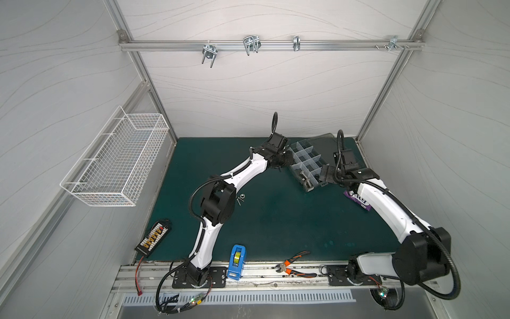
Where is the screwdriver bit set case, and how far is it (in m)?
(161, 227), 0.862 m
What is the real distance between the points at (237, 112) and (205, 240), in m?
0.741
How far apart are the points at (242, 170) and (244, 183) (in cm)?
5.1
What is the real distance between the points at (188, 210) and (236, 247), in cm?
36.3
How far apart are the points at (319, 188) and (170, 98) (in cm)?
91.5
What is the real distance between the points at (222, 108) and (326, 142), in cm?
67.0
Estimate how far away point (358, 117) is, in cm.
116.5
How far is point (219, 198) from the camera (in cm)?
58.0
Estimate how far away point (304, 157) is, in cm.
113.9
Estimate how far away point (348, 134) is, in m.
1.276
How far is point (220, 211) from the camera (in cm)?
55.2
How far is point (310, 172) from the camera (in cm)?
101.7
